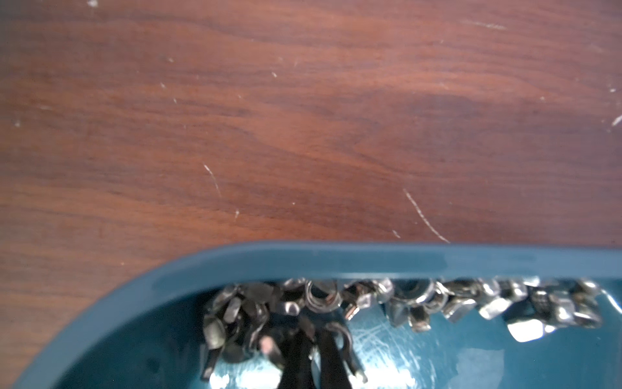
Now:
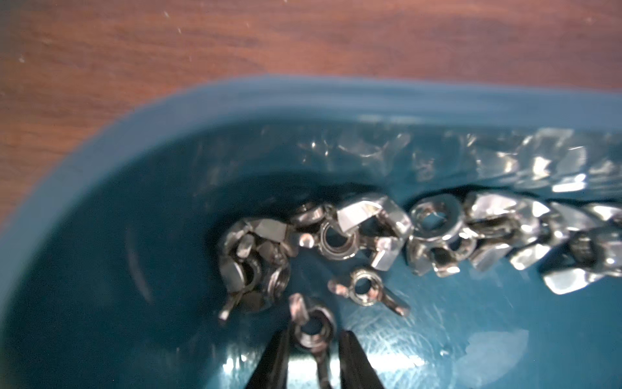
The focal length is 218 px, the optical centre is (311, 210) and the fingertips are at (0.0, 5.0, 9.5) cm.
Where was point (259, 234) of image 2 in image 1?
[246, 295]
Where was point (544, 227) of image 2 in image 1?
[506, 284]
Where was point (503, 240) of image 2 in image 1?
[471, 297]
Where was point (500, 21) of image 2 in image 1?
[466, 98]
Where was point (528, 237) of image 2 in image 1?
[492, 297]
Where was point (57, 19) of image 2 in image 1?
[55, 88]
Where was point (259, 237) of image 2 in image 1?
[246, 298]
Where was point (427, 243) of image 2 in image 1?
[402, 303]
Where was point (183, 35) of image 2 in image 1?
[178, 105]
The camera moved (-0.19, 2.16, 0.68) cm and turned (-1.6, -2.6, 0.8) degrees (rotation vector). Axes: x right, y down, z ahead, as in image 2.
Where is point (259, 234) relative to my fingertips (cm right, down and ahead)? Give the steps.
Same point in image 1: (246, 295)
Lens distortion: small, but non-square pixels can throw off triangulation
Depth ≈ 7.9 cm
Right of the camera = (x - centre x) * depth / focal length = (259 - 311) * 7.9 / 218 = -1.9 cm
Down from the camera = (y - centre y) * depth / focal length = (234 - 210) * 7.9 / 218 = 0.9 cm
Offset = (right, down, depth) - fingertips = (-1.9, 0.9, 7.9) - (0.0, 5.0, 9.5) = (-1.9, -4.1, -1.6) cm
Between the fingers? no
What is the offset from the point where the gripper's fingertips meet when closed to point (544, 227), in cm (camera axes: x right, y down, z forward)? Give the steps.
Same point in image 1: (506, 284)
Lens distortion: small
Without the rotation = (506, 284) rotated by (1.6, 2.6, -0.8) degrees = (524, 277)
Disparity in y = 277 - 227 = 50 px
Pixels from centre = 277 - 210 = 67 px
Depth = (focal length * move down - pixels from centre * move ahead) / disparity = (218 * 2.16 - 67 * 0.68) / 50 = (470.88 - 45.56) / 50 = 425.32 / 50 = 8.5 cm
Right of the camera ≈ 9.1 cm
Down from the camera ≈ 0.5 cm
Offset = (right, down, depth) - fingertips = (9.1, 0.5, 8.5) - (0.0, 5.0, 9.5) = (9.1, -4.5, -1.0) cm
Between the fingers? no
